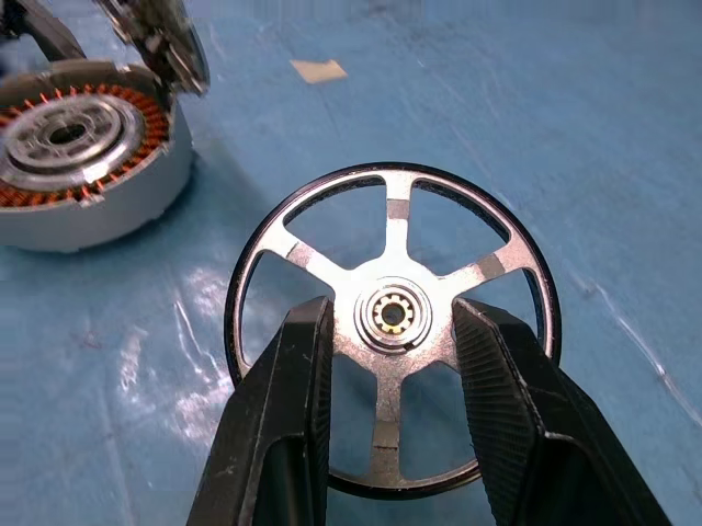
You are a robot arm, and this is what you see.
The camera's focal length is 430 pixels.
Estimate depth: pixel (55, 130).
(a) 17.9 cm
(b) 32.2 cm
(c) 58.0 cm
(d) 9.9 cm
a
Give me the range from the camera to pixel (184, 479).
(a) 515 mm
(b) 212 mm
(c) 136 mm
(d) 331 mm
c
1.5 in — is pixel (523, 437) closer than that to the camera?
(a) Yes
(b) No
b
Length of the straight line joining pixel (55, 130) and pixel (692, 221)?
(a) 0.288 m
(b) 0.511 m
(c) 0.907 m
a
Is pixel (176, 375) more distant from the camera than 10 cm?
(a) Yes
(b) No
a
